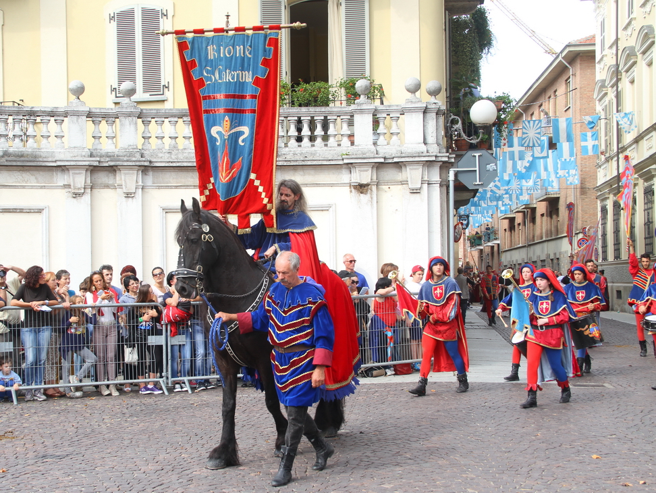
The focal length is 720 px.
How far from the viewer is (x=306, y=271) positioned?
6617 mm

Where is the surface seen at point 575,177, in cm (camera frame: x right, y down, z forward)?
(644, -178, 1883)

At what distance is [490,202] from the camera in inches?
863

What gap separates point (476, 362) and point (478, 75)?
14013 mm

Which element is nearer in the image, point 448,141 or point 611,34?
point 448,141

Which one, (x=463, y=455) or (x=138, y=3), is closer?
(x=463, y=455)

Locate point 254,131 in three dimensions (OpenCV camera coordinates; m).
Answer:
(-0.82, -1.29, 8.09)

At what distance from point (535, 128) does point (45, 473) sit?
15283mm

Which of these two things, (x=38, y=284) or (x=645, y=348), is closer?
(x=38, y=284)

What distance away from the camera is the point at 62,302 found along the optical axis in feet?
33.9

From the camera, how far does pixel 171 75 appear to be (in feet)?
52.7

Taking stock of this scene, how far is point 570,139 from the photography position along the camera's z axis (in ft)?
62.3

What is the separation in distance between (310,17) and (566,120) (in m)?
7.39

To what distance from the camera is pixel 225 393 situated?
242 inches

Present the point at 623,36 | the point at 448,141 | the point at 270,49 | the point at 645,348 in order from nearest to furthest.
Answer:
the point at 270,49, the point at 645,348, the point at 448,141, the point at 623,36

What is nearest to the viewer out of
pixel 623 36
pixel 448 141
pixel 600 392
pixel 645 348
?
pixel 600 392

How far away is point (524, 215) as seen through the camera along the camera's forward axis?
51.6 m

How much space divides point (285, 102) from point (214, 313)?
9442 millimetres

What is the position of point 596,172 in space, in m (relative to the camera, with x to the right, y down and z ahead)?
(13.86, -3.81, 37.28)

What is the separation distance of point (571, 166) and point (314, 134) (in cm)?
821

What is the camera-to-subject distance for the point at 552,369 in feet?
30.2

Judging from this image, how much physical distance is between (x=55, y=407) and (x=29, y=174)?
5.35m

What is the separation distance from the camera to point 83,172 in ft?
43.0
